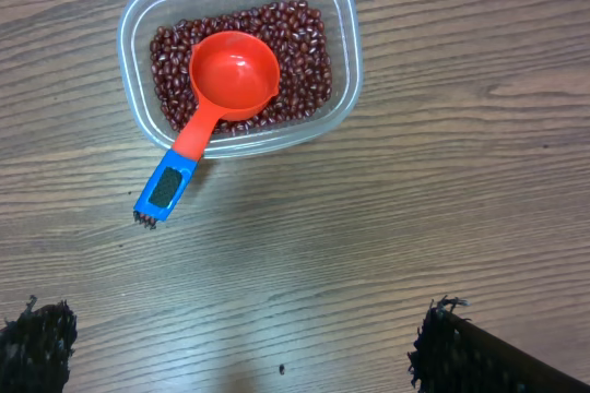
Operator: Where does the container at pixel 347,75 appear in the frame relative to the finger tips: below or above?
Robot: above
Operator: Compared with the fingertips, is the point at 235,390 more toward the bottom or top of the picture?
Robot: bottom
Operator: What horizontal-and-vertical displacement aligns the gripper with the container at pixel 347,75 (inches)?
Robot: right: 2.6 in; up: 1.7 in
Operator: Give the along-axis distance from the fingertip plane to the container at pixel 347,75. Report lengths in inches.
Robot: 7.3 in
